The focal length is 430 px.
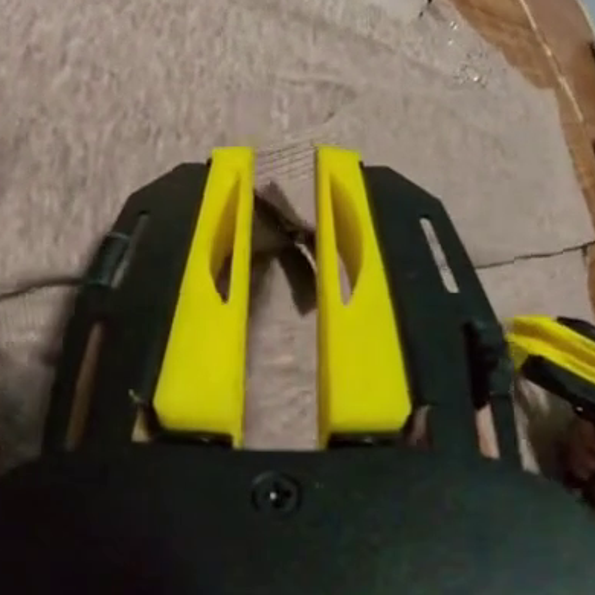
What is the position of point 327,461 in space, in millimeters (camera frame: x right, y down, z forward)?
(4, 24, 61)

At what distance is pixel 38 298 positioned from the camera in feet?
0.519

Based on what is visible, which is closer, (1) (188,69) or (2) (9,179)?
(2) (9,179)

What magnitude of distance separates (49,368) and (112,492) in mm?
127

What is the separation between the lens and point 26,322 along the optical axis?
154 millimetres

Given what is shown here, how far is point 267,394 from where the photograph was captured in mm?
219

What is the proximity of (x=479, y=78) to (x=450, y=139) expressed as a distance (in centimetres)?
15.1

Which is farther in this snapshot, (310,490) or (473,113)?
(473,113)

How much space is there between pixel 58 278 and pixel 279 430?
0.421 ft

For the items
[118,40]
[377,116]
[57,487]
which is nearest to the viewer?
[57,487]

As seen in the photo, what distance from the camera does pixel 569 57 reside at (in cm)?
71.6

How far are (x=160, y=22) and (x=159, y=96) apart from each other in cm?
5.0

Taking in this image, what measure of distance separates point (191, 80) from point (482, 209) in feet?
0.893

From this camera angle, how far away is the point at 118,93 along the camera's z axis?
0.592ft

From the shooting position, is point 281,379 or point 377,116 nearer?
point 281,379

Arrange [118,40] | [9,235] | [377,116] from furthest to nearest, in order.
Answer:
[377,116] > [118,40] > [9,235]

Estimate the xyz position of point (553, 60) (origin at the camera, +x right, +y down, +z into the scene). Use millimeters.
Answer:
(487, -399, 631)

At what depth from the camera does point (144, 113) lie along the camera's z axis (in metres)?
0.189

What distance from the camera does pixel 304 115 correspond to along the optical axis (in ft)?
0.830

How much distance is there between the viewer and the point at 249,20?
0.778 ft

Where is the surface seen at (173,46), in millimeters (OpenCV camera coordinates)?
(-69, -134, 201)

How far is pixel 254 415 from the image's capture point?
213 mm

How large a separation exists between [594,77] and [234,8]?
3.354 feet
